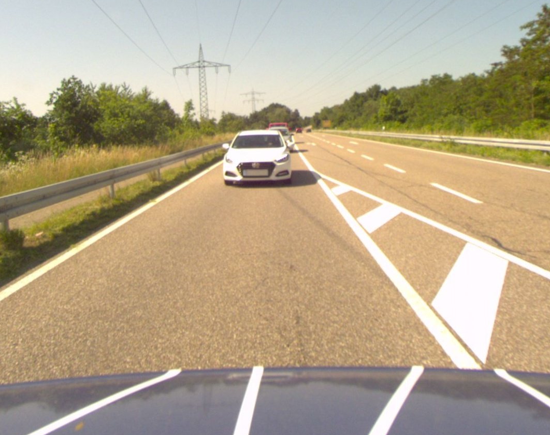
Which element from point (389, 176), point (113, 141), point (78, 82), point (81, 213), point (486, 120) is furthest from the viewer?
point (486, 120)

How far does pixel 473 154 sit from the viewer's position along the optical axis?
2082 centimetres

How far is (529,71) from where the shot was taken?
33.9 meters

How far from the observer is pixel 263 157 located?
40.4 feet

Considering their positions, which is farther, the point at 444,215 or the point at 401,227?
the point at 444,215

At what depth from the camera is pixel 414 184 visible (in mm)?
12917

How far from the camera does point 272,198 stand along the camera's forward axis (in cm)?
1123

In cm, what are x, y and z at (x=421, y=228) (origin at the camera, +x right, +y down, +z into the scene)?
(244, 13, 808)

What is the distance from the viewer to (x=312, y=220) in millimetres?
8605

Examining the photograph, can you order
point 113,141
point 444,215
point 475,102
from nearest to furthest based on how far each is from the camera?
point 444,215, point 113,141, point 475,102

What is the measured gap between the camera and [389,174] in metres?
15.3

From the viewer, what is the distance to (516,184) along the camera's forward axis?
12218 millimetres

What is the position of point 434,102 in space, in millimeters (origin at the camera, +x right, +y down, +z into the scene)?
(16851, -12166, 49058)

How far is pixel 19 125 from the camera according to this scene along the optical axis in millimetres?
23296

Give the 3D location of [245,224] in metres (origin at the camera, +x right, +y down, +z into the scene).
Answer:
(-0.52, 0.07, 8.37)

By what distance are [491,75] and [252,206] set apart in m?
38.5

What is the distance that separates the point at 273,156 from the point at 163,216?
4.53 meters

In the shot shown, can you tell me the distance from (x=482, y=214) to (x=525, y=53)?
32215 millimetres

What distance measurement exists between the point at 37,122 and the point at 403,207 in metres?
21.1

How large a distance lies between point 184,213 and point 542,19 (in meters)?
27.8

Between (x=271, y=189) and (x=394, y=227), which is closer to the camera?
(x=394, y=227)

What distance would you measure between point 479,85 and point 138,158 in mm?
37735

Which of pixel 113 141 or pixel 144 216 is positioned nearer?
pixel 144 216
